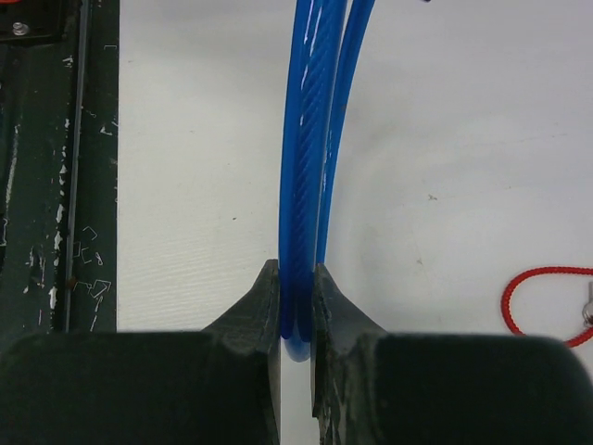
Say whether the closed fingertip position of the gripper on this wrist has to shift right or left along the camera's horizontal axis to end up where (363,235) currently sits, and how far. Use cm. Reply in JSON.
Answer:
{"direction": "right", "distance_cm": 5.3}

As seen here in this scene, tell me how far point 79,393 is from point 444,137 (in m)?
0.361

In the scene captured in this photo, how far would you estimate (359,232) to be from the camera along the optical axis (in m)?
0.300

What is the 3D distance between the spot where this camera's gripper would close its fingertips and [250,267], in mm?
141

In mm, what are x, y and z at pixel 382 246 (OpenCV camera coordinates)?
(67, 16, 297)

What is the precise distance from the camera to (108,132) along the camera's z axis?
34.1 cm

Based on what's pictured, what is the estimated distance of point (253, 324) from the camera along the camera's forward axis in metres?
0.085

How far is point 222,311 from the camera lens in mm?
271

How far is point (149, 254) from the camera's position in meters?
0.286

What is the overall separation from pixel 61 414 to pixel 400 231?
0.292m

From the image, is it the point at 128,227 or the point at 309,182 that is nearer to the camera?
the point at 309,182

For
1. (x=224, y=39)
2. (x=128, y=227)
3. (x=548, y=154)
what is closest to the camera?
(x=128, y=227)

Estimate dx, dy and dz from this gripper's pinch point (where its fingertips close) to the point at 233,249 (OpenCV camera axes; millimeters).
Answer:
(-53, 0, 141)

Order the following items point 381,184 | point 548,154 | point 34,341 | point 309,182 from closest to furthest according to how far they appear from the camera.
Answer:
point 34,341 < point 309,182 < point 381,184 < point 548,154

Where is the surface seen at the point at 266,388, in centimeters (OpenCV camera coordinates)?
(-0.7, 3.3, 7.3)

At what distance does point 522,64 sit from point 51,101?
478mm

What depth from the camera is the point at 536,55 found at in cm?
39.1

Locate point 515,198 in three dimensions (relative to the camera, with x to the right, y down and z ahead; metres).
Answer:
(0.192, -0.025, 0.319)

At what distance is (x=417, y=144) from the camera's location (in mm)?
338

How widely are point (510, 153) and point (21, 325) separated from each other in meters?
0.431

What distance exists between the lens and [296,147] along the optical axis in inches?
3.90

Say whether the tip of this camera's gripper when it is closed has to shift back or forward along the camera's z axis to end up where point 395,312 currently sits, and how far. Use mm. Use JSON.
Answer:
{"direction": "forward", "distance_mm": 127}

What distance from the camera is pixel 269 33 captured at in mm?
386

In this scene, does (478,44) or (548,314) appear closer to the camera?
(548,314)

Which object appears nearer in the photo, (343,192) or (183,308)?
(183,308)

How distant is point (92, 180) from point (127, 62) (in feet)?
0.427

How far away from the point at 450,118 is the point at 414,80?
0.184 feet
